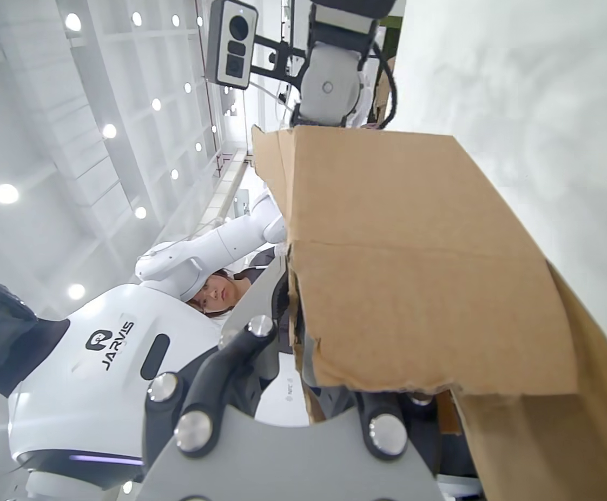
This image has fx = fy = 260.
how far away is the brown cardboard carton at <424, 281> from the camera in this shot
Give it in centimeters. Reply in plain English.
The brown cardboard carton at <424, 281> is at a depth of 7.0 centimeters.
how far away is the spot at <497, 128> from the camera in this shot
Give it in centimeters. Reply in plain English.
The spot at <497, 128> is at a depth of 24.2 centimeters.
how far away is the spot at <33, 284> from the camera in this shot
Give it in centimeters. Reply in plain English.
The spot at <33, 284> is at a depth of 340.6 centimeters.
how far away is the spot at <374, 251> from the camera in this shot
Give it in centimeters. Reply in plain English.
The spot at <374, 251> is at a depth of 7.5 centimeters.
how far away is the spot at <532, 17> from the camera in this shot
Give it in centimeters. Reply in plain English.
The spot at <532, 17> is at a depth of 19.0 centimeters.
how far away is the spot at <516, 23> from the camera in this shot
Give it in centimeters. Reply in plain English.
The spot at <516, 23> is at a depth of 20.7 centimeters.
